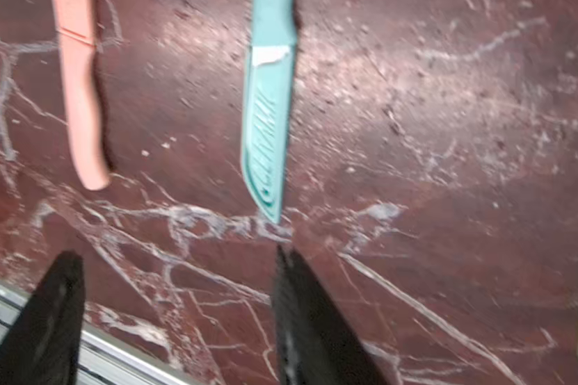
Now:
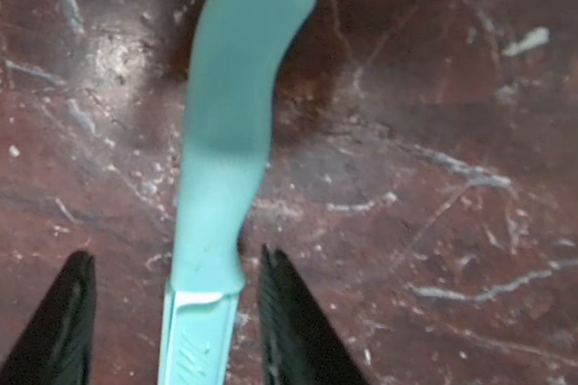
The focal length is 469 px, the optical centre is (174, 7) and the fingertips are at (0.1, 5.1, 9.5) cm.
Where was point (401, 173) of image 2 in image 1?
out of view
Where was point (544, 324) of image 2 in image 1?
[522, 81]
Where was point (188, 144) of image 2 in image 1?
out of view
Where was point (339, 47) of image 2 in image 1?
out of view
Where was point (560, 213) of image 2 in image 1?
out of view
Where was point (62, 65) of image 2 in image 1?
out of view
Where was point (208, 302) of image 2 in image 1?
[274, 60]
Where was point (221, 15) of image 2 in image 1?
out of view
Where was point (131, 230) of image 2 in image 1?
[226, 13]
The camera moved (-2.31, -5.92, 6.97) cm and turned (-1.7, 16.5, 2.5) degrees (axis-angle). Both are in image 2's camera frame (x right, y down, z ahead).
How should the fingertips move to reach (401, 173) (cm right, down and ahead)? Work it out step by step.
Match in image 1: out of view, so can't triangulate
Depth by eye: about 10.5 cm
Right of the camera: about 5.1 cm
Down from the camera: about 3.5 cm
From the fingertips = (right, down, depth) - fingertips = (5.1, 3.5, 10.5) - (0.1, 5.1, 9.5) = (5.0, -1.6, 1.0) cm
If I closed now, would that point be between the fingertips? no
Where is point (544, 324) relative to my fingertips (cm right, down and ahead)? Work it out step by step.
Match in image 1: (522, 81)
Lens distortion: small
Without the rotation = (522, 81) rotated by (1.7, -16.5, -2.5) degrees = (347, 47)
Shift in y = 47 - 324 = -277 px
Pixels from centre = 47 - 7 = 40 px
Depth = (focal length * move down - pixels from centre * move ahead) / shift = (469 * (-5.92) - 40 * 6.97) / (-277) = (-2776.48 - 278.8) / (-277) = -3055.28 / (-277) = 11.0 cm
Right of the camera: about 8.7 cm
Down from the camera: about 7.0 cm
From the fingertips = (right, down, depth) - fingertips = (8.7, 7.0, 11.0) - (0.1, 5.1, 9.5) = (8.6, 1.9, 1.5) cm
If I closed now, would that point be between the fingertips? no
